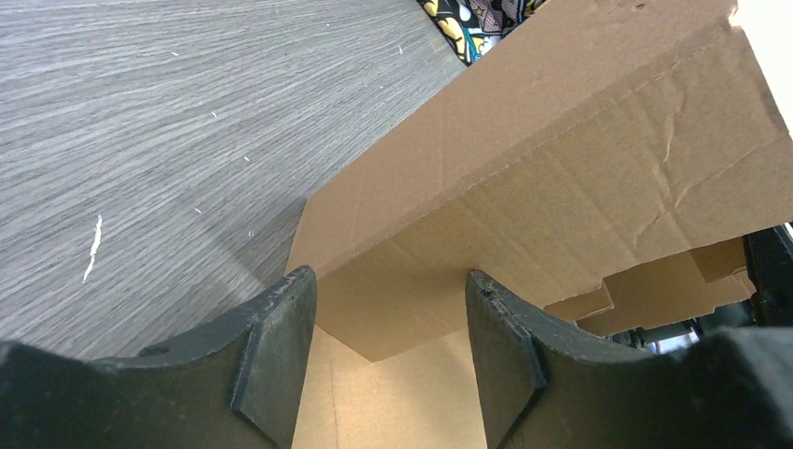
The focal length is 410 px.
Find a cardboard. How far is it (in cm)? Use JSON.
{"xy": [593, 159], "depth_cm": 10.9}
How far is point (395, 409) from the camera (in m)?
0.201
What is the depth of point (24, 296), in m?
0.121
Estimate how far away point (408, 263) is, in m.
0.149
